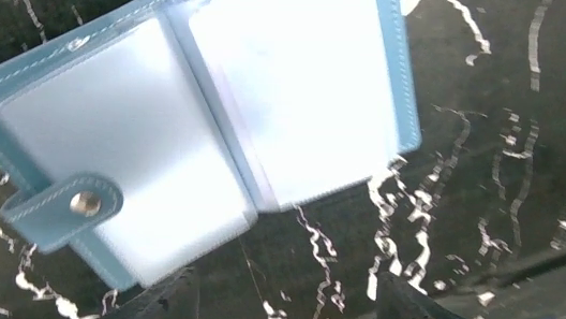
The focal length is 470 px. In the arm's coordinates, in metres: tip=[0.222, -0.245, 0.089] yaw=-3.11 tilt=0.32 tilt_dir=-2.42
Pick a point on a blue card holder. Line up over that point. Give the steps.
Blue card holder: pixel (219, 103)
Going straight down, the gripper lands at: (248, 177)
Offset right in the picture ≈ -0.009 m
Offset up in the picture ≈ 0.034 m
Picture right, in the arm's axes = (cos(yaw), sin(yaw)) = (cos(-3.11), sin(-3.11)) = (-1.000, -0.032)
Picture up, in the arm's axes = (-sin(yaw), cos(yaw)) = (0.032, -1.000)
Move = offset right × picture right + offset up × picture up = -0.009 × (-1.000, -0.032) + 0.034 × (0.032, -1.000) = (0.010, -0.034) m
Target = tip + move = (0.222, -0.245) + (0.010, -0.034) = (0.232, -0.279) m
Length of the move = √(0.010² + (-0.034)²) = 0.035 m
Lined up before moving (within 0.02 m)? 0.035 ≥ 0.02, so no
